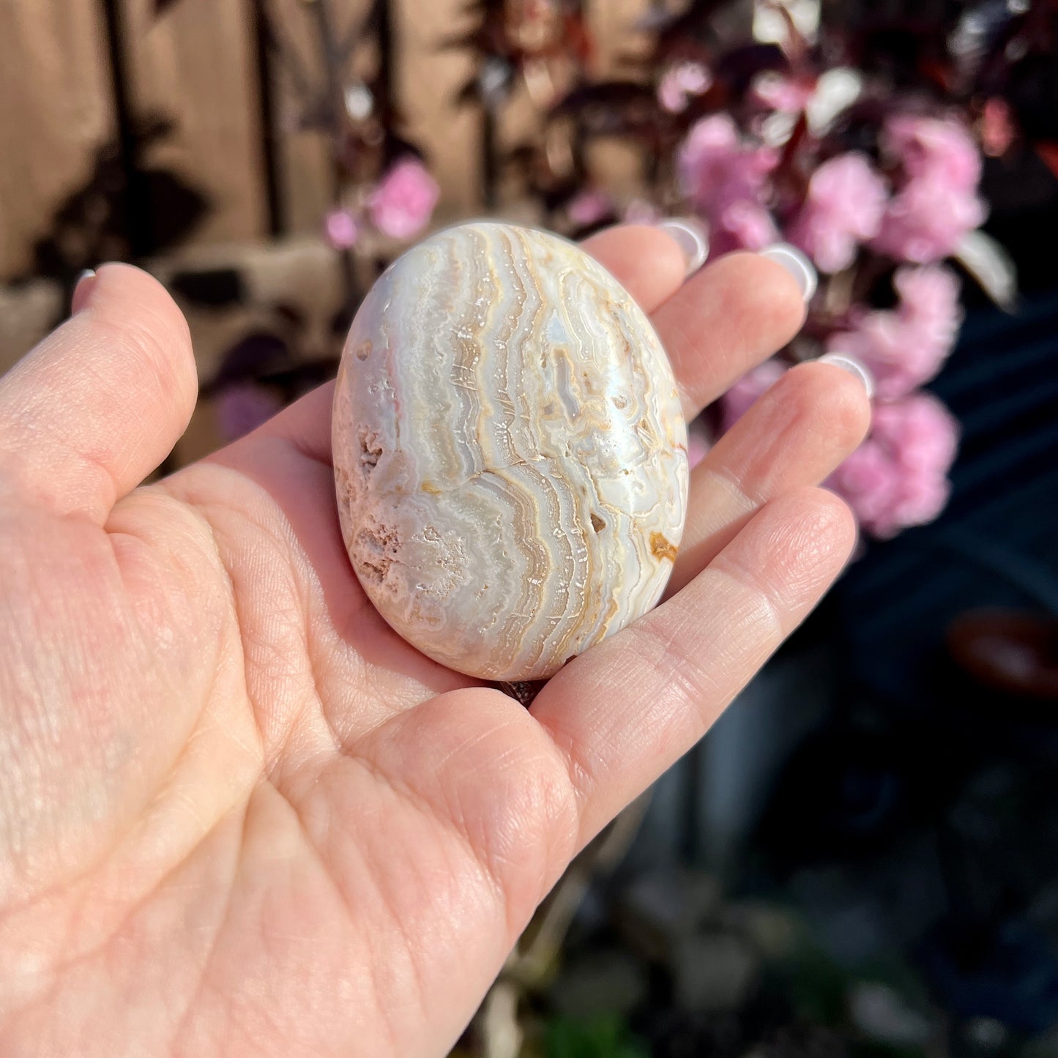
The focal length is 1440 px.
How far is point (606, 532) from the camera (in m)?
0.20
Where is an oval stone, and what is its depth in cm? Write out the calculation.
Position in the image: (507, 451)
Endpoints: (485, 222), (526, 679)
Apparent size = √((526 - 485)² + (679 - 222)²) = 459 px
Real size ≈ 6.2 cm
Distance = focal length × real size / apparent size = 1440 × 6.2 / 459 = 19.5 cm
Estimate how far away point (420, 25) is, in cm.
28.0
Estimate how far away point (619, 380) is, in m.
0.20
